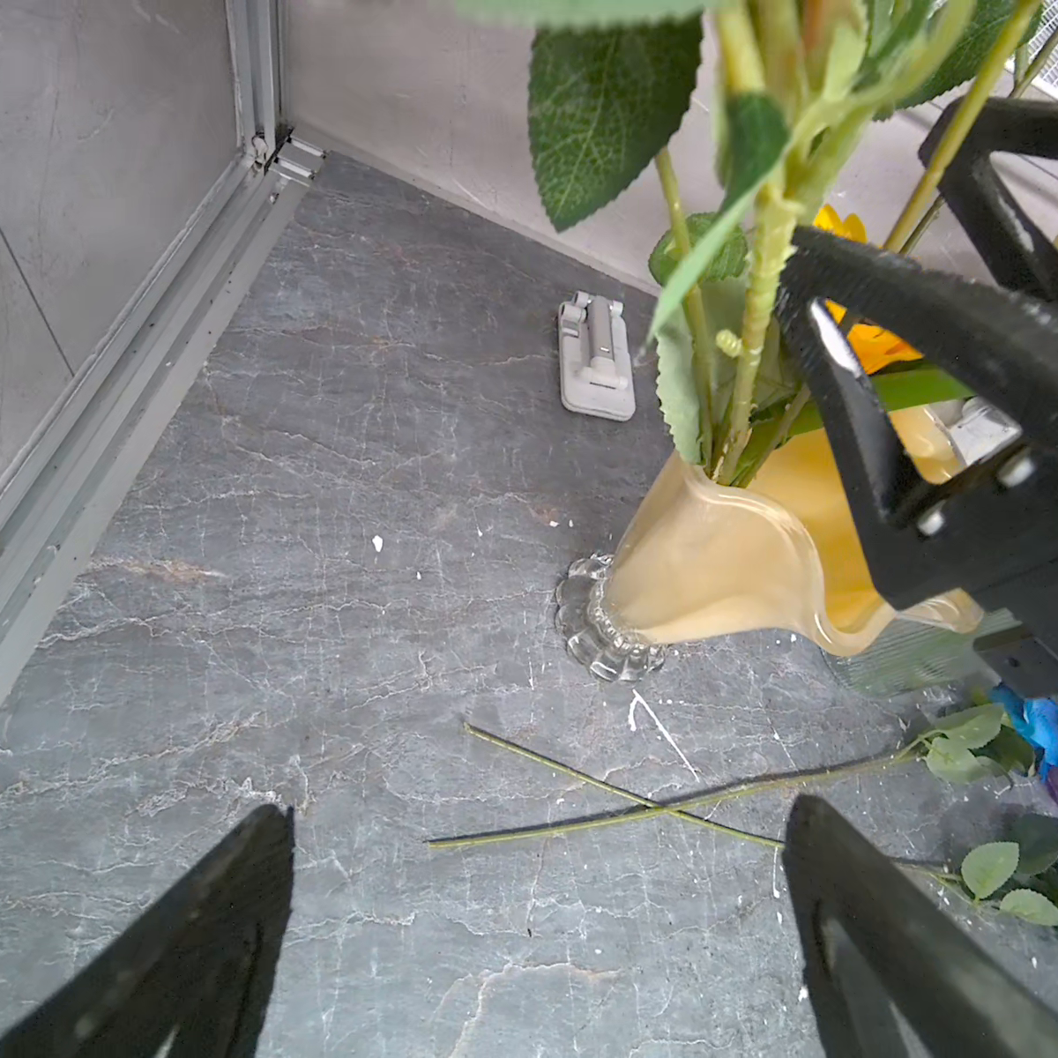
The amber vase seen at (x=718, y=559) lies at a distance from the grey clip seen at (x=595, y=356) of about 0.290 meters.
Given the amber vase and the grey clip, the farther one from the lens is the grey clip.
